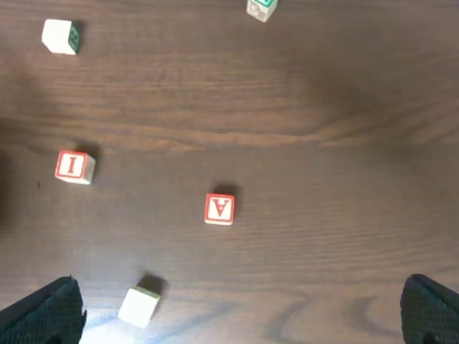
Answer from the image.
In the gripper's frame, where vertically is the white block near x=139, y=305 compared with the gripper's line of pointing? -> down 0.208 meters
how far till the fingertips are even with the white block near x=139, y=305 -> 0.208 meters
Horizontal alignment with the white block near x=139, y=305 requires moving which way, left or right? -> left
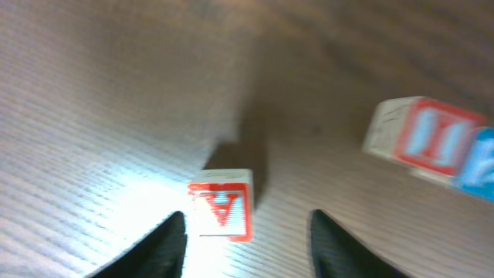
how far till the fingertips are even with the block near x=220, y=188 -> 0.025 meters
Horizontal alignment with the block near x=220, y=188 requires moving which way, left or right? -> left
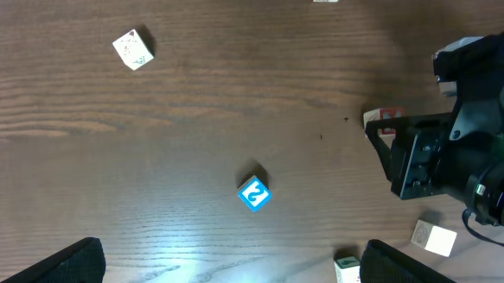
how far till the fingertips are even with the white block near x=433, y=237 -> 0.182 meters
Horizontal alignment with the white block near x=433, y=237 requires moving which way, left or right? -> right
